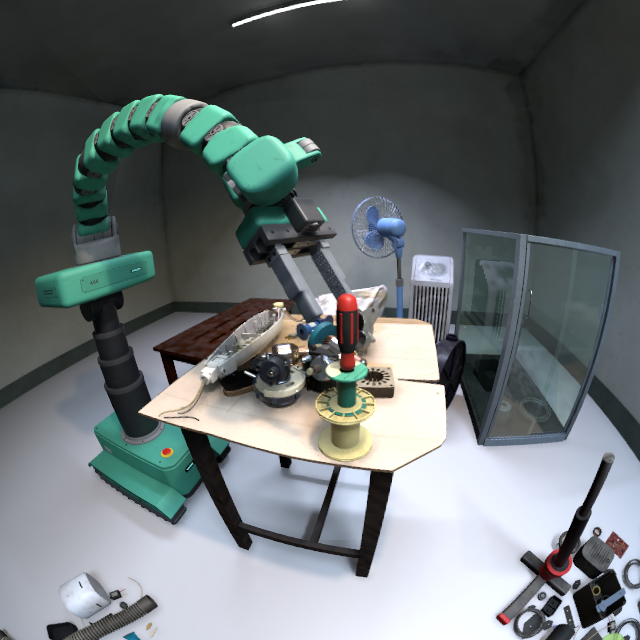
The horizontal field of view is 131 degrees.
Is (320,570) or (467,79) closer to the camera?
(320,570)

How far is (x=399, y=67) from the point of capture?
179.8cm

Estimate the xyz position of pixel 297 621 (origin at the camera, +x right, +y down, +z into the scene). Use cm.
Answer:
(-6.1, 81.8, 44.0)

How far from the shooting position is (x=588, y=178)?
1074 millimetres

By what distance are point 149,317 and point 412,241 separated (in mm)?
2972

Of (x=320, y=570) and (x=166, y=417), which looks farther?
(x=320, y=570)

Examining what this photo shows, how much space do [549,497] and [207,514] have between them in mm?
1314

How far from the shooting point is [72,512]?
24.76 inches

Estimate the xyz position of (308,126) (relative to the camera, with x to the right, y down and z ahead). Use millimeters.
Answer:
(-109, -1840, 2228)

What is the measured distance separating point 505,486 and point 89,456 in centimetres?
190.1

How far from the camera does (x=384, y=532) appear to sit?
2.388ft

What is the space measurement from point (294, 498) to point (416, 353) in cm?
72.8

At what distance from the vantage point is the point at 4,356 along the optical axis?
3.851ft

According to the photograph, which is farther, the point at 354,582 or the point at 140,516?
the point at 140,516

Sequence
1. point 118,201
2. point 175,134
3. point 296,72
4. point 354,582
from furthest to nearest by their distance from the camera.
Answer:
1. point 118,201
2. point 296,72
3. point 354,582
4. point 175,134

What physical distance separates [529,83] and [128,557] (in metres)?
4.035

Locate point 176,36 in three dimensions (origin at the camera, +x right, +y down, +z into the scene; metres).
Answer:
(-1.076, -2.126, 1.115)

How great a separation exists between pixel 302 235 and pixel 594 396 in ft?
6.572

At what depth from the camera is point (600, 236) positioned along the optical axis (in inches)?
42.29

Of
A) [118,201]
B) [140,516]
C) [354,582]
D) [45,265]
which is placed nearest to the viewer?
[354,582]

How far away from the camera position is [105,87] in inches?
55.56

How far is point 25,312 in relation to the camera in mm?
1385

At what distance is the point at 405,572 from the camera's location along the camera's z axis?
0.572 meters
